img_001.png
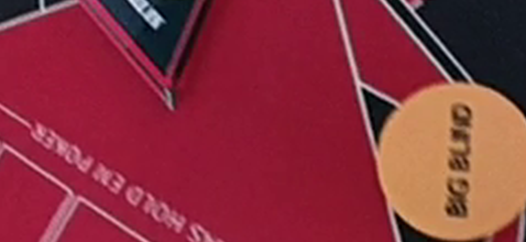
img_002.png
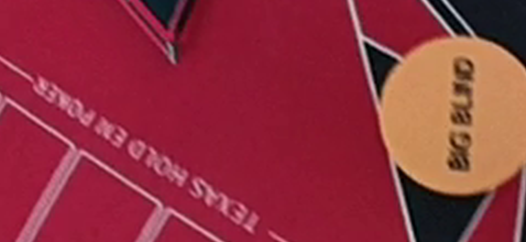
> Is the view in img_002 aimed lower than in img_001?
Yes.
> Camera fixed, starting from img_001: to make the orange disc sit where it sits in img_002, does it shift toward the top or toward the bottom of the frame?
Toward the top.
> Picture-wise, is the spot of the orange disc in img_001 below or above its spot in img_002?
Below.
